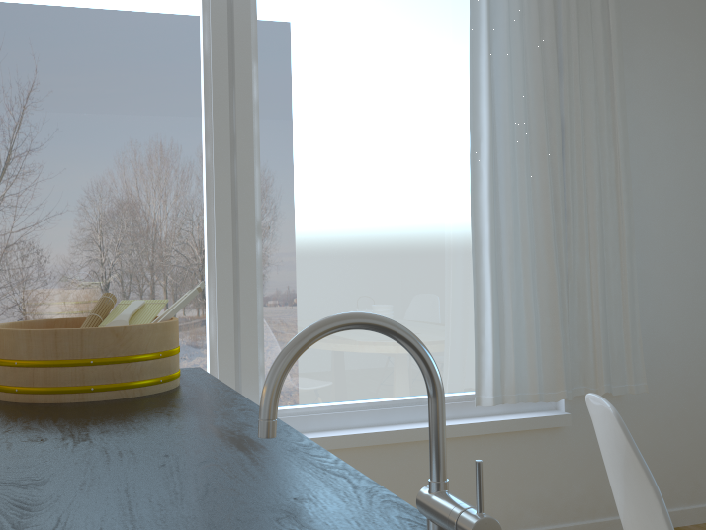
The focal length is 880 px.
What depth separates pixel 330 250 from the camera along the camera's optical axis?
3.43 meters

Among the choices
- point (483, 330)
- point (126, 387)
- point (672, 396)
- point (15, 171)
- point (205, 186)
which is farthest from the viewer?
point (672, 396)

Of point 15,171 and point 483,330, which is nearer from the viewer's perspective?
point 15,171

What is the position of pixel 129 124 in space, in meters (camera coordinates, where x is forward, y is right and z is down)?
(3.17, -0.82, -0.51)

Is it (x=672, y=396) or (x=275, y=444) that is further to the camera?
(x=672, y=396)

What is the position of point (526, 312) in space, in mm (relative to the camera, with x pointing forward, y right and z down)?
(3493, 691, 191)

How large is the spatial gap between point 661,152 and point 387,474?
1.84m

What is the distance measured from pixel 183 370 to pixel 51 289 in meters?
1.21

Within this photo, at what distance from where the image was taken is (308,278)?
3.40m

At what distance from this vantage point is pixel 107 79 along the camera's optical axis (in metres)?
3.15

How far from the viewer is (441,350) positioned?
3588 mm

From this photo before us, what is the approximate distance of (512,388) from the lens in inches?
136

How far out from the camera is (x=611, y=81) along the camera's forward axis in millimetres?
3690

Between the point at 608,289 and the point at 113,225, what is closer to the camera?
the point at 113,225

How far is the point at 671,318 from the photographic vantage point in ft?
12.6

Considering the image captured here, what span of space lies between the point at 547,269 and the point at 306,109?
115 centimetres

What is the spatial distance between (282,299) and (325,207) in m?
0.40

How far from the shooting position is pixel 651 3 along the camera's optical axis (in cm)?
382

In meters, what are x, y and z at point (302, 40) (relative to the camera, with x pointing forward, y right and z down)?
(3.39, -0.20, -0.88)

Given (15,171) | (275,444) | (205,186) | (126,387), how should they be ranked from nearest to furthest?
(275,444) → (126,387) → (15,171) → (205,186)

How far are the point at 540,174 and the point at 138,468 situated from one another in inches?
107

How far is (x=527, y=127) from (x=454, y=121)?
0.98 ft

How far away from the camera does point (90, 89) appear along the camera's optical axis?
313cm
